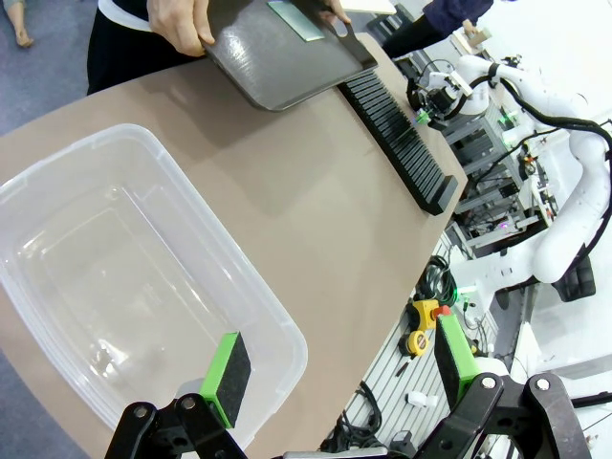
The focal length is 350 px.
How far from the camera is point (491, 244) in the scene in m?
3.054

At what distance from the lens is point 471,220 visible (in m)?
2.929

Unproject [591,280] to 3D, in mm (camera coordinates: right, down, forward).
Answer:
(2755, 443, 2518)

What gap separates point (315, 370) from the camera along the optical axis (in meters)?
0.487

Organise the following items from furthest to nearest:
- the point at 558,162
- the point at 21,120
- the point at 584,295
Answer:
the point at 584,295 > the point at 558,162 > the point at 21,120

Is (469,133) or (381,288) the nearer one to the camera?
(381,288)

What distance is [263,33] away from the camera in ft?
1.718

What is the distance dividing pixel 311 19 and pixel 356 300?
0.572m

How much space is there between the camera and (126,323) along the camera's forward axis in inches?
13.83

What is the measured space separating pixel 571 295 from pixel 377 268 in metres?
3.295

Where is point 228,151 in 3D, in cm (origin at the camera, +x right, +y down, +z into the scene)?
(-12.0, -12.9, 51.8)

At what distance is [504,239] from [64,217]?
3384 millimetres

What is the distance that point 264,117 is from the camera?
59.2cm

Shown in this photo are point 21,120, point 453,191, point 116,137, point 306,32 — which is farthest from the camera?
point 21,120

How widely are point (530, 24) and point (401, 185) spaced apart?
10.638 ft

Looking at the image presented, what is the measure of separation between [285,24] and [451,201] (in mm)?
660

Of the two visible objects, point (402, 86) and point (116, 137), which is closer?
point (116, 137)

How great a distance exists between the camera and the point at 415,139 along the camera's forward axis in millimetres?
882

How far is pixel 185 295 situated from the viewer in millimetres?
408

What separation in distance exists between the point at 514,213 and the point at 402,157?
248.0 cm

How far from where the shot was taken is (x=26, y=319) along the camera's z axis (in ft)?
0.678

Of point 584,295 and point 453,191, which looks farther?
point 584,295

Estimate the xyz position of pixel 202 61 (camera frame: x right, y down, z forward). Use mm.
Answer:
(-182, -304, 540)
